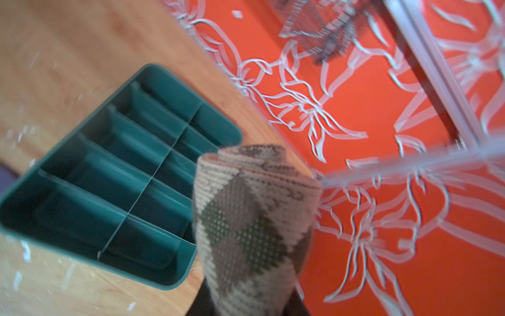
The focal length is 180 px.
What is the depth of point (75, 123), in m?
0.317
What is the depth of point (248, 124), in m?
0.553
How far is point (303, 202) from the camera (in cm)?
5.6
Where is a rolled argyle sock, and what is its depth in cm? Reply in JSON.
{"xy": [254, 218], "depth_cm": 5.3}
